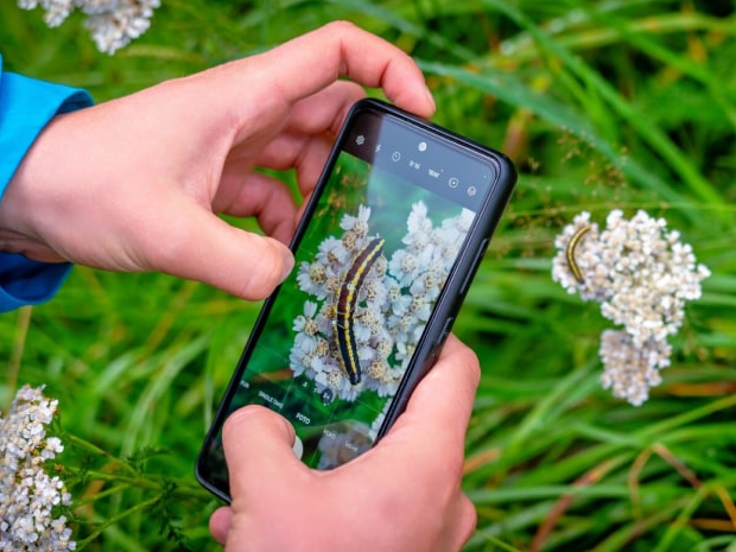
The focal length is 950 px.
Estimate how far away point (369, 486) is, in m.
0.307
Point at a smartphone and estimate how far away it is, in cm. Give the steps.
Location: (367, 284)
Edge pixels: (228, 497), (449, 131)
Size in pixels = √((449 - 228)² + (497 - 131)²) = 428 px
Actual size ≈ 16.2 cm
Distance from the camera = focal length · actual size / size in pixels = 950 · 16.2 / 428 = 36.0 cm
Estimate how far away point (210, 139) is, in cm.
33.8
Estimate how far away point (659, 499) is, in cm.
42.9
